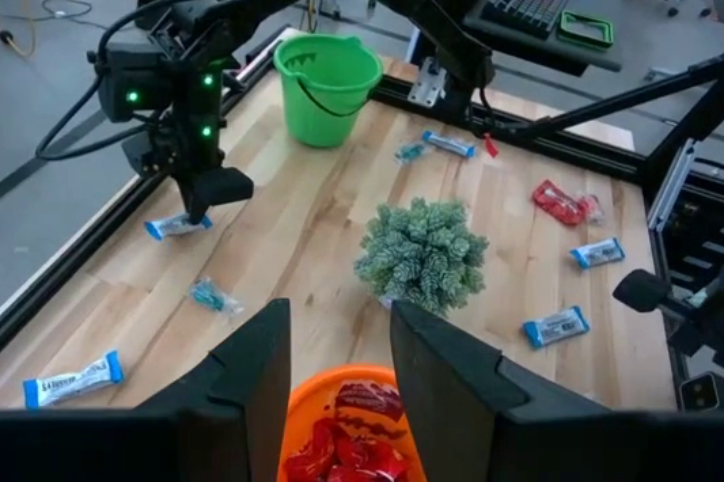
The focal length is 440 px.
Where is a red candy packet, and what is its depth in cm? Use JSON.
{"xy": [553, 201], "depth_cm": 70.9}
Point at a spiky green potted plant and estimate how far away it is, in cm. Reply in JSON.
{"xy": [417, 266], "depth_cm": 45.8}
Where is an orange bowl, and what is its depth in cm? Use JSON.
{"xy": [348, 394], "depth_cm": 37.1}
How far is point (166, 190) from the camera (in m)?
0.64
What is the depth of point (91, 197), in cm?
172.7
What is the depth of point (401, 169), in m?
0.73
